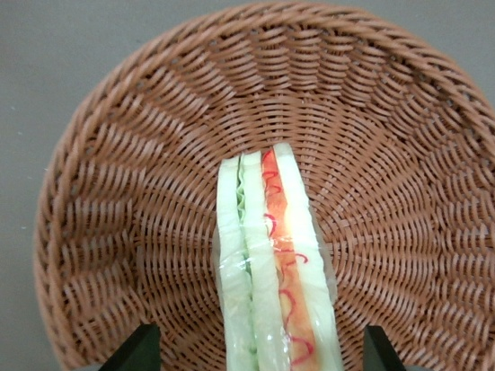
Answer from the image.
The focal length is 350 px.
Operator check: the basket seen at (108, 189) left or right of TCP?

left

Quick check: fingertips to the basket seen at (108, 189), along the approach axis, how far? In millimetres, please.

64 mm

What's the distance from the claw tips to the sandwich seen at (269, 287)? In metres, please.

0.023 m

